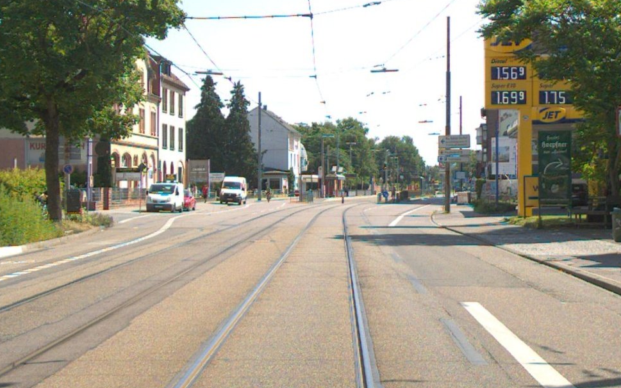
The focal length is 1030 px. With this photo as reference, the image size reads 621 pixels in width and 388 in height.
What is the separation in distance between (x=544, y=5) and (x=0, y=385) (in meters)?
25.1

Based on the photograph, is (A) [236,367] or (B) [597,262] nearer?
(A) [236,367]

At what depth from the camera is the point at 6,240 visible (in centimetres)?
2718

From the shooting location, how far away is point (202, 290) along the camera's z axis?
16203mm

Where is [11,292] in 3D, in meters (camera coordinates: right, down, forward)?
(-4.69, 1.47, 16.52)

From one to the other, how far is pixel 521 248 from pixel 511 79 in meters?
18.2

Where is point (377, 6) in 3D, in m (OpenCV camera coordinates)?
(1.58, -4.26, 24.50)

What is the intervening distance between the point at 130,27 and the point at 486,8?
12.3 meters

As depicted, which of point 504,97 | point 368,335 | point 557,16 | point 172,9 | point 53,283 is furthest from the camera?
point 504,97

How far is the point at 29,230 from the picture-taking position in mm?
29061

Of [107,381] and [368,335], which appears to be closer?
[107,381]

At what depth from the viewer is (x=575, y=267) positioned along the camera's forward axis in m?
19.3

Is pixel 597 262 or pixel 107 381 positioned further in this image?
pixel 597 262

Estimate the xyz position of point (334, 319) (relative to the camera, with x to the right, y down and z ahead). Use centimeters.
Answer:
(29, 143, 1241)

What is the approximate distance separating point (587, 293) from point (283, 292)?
4594 millimetres

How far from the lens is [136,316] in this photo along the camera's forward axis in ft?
42.6

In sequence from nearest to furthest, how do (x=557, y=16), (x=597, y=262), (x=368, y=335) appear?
(x=368, y=335) → (x=597, y=262) → (x=557, y=16)

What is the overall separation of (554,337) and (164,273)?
34.2 feet

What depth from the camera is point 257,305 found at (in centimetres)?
1434

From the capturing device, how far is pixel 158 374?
877cm

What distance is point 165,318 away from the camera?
12790 mm

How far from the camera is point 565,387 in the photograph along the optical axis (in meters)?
8.10

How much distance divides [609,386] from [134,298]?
8717mm
